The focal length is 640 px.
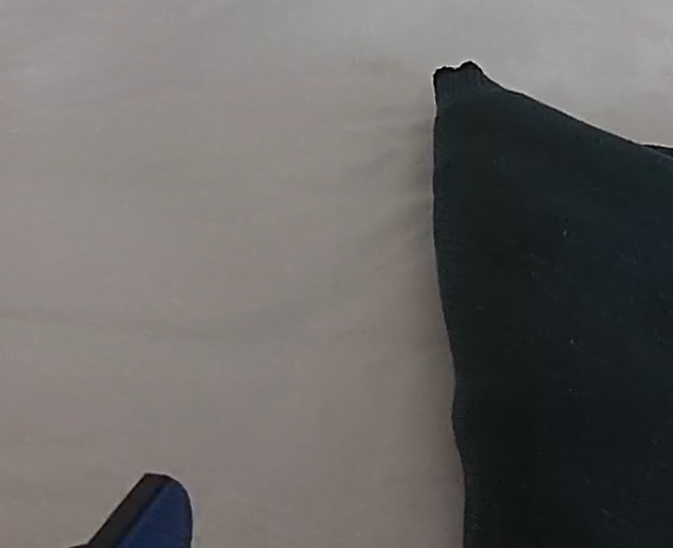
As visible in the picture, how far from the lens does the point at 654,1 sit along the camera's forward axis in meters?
0.445

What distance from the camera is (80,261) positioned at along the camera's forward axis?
0.324m

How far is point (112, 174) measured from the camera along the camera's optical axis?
0.371 m

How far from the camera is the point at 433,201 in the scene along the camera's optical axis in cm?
30.9

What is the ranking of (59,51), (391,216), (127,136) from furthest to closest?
1. (59,51)
2. (127,136)
3. (391,216)

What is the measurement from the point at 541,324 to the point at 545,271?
28mm

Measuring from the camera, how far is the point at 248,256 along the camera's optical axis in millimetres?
305

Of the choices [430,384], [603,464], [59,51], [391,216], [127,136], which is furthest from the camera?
[59,51]

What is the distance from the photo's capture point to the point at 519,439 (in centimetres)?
21.3

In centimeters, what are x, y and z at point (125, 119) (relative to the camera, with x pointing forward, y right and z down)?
(41.4, -14.9, -10.5)

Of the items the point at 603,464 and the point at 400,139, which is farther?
the point at 400,139

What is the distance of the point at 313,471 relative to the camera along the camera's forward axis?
22.7 centimetres

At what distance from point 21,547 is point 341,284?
182 millimetres

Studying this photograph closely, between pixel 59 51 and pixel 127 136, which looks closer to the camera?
pixel 127 136

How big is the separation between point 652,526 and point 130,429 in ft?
0.668

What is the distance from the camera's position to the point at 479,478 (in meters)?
0.207

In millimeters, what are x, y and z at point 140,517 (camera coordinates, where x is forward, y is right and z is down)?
(96, -34, 39)

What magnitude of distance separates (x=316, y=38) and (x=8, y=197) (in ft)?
0.795

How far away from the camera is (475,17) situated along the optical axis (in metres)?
0.443

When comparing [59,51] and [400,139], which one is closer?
[400,139]

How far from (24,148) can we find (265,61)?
0.615ft

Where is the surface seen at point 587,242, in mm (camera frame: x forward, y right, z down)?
(267, 111, -15)

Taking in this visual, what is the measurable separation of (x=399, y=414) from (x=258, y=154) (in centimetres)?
18.5
